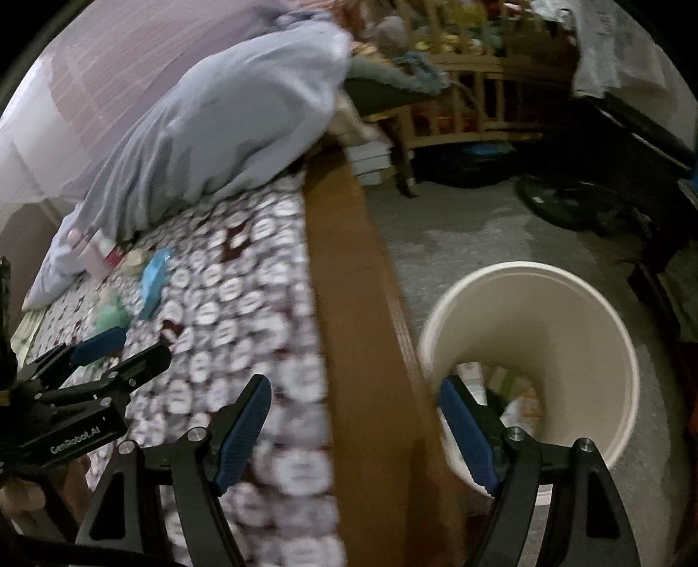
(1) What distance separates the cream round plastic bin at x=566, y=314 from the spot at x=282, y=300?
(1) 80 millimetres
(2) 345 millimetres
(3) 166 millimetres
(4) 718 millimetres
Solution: 2
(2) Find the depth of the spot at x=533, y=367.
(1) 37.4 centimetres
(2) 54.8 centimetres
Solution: 1
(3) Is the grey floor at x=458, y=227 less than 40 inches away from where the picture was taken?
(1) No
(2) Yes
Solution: 2
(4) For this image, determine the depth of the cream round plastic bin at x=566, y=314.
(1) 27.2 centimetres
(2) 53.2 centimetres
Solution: 1
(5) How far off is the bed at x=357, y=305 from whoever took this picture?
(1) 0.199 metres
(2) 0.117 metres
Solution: 1
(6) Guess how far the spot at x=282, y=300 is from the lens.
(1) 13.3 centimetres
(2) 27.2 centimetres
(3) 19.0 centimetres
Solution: 3
